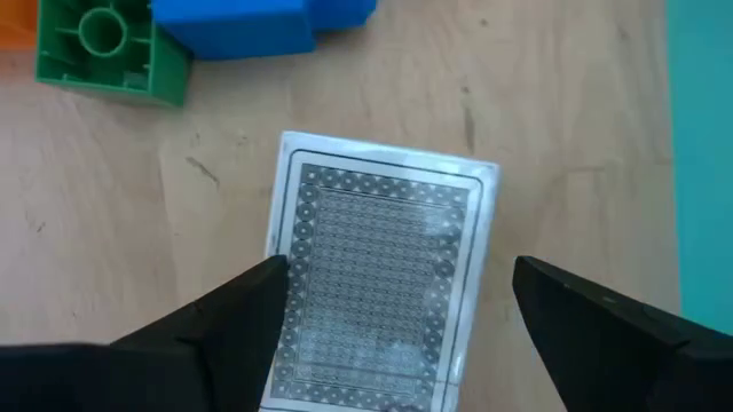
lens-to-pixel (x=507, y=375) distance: 0.132 m
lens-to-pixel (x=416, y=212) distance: 0.104 m
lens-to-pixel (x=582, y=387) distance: 0.078 m
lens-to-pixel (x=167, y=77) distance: 0.108 m
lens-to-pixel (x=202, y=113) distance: 0.122 m
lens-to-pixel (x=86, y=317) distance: 0.127 m
